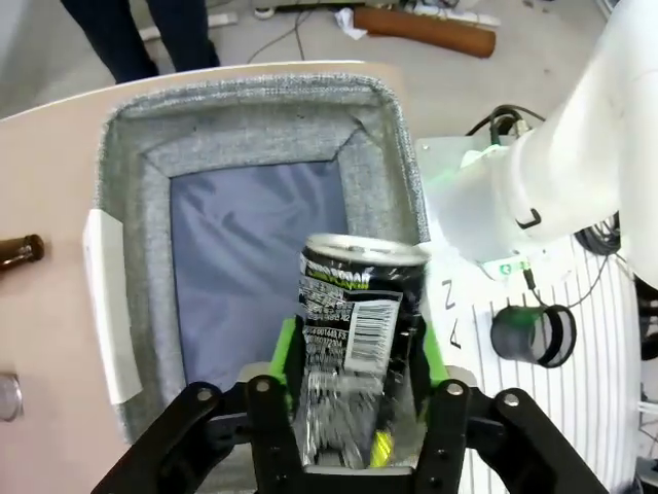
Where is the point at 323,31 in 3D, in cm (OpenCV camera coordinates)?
(-2.4, -90.7, 134.9)

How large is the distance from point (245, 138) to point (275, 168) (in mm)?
39

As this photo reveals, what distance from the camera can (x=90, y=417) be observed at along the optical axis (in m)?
0.28

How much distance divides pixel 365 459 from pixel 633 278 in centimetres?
70.0

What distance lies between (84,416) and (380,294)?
33.4cm

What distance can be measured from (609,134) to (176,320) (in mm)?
377

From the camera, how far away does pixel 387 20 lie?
1.34 m

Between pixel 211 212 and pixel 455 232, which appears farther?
pixel 455 232

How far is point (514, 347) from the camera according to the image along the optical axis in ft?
1.45

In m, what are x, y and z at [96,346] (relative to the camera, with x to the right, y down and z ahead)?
(-0.219, 0.088, 0.296)

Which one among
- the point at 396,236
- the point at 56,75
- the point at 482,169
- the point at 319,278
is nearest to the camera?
the point at 319,278

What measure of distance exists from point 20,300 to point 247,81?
31.5cm

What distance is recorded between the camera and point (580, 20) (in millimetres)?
1637

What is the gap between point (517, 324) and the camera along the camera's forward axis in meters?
0.44

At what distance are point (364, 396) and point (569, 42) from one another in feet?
7.71

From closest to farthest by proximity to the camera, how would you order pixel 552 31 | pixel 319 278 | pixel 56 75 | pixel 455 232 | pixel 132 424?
pixel 319 278
pixel 132 424
pixel 455 232
pixel 56 75
pixel 552 31

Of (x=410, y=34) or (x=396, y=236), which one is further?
(x=410, y=34)

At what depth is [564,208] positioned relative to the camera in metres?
0.29

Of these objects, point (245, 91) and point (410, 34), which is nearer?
point (245, 91)

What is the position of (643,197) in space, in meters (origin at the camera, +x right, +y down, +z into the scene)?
(0.211, -0.037, 0.185)

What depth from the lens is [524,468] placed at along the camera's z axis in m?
0.08

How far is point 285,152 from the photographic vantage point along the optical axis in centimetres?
32.1

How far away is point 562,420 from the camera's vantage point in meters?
0.48
